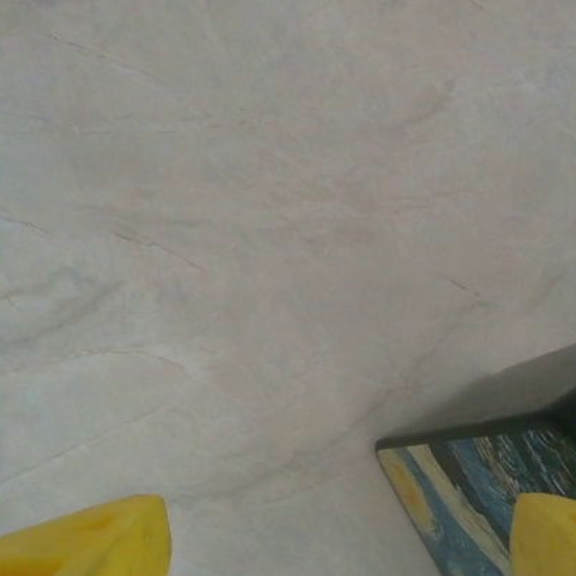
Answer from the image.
the blue-yellow painted lid at pixel column 486, row 517 approach-axis distance ahead of gripper: 2.9in.
lateral correction for the blue-yellow painted lid at pixel column 486, row 517: Right: 2.0in.
